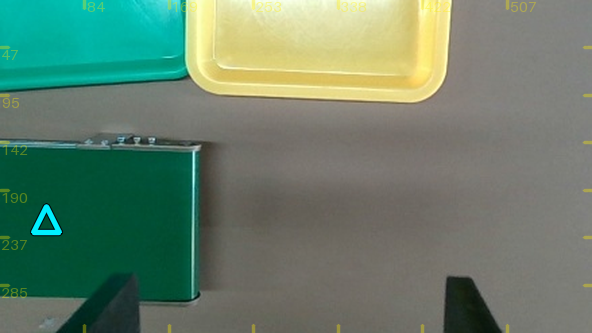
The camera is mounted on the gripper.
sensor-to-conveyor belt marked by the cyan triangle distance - 49.6 cm
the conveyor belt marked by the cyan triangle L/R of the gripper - left
